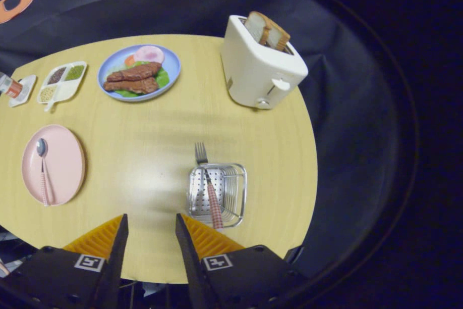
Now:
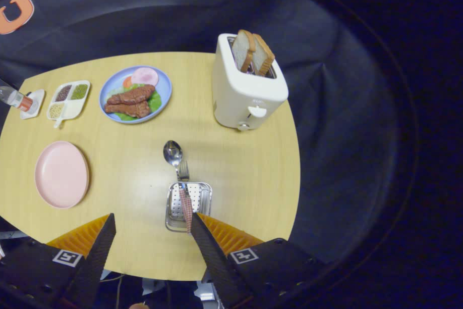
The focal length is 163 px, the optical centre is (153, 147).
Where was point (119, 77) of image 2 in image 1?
[120, 55]
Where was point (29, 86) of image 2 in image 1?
[20, 74]
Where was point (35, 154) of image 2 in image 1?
[23, 143]
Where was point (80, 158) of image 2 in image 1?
[75, 144]
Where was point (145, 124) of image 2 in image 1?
[151, 102]
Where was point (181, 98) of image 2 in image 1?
[191, 76]
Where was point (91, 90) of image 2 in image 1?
[88, 70]
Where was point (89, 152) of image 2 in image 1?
[84, 136]
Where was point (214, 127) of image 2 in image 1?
[229, 106]
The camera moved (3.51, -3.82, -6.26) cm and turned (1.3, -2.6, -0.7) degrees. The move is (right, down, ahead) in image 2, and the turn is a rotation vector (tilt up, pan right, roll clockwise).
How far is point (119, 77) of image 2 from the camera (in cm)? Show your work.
Match in image 1: (120, 55)
Lens distortion: too large to triangulate
Depth by eye ≈ 45.7 cm
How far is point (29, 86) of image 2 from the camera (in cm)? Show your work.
Match in image 1: (20, 74)
Lens distortion: too large to triangulate
Depth by eye ≈ 58.3 cm
